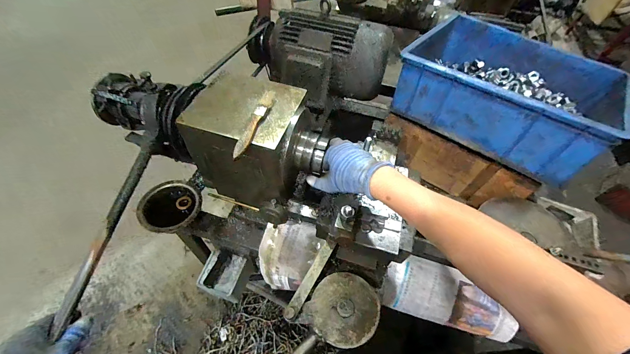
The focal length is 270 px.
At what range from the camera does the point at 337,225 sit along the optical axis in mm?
398

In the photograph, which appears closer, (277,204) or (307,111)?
(277,204)

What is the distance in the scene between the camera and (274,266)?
24.71 inches

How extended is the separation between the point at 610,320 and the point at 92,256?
0.56m

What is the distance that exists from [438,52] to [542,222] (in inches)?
20.27

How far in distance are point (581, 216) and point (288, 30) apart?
2.830ft

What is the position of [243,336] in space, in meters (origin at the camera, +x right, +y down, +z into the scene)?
(-0.282, 0.631, 1.062)

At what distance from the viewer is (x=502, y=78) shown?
0.64m

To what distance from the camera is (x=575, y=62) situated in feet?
1.99

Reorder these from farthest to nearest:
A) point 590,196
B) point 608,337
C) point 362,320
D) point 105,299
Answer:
point 590,196, point 105,299, point 362,320, point 608,337

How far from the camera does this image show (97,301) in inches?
47.23

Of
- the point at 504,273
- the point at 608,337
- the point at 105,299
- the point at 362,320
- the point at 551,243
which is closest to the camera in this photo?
the point at 608,337

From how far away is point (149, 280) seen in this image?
4.044 feet

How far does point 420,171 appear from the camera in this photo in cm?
71.9

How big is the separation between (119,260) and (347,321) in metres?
1.37

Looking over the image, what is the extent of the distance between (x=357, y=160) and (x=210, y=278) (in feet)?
1.46

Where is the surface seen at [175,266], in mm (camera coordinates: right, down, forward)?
(-677, 434, 1303)

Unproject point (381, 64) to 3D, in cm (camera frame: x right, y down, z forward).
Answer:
(16.5, -27.8, 66.3)

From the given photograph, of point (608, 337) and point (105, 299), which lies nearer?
point (608, 337)

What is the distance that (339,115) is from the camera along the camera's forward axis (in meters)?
1.46

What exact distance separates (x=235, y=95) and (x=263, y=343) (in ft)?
3.09

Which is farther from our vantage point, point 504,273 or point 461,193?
point 461,193

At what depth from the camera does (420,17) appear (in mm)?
1062
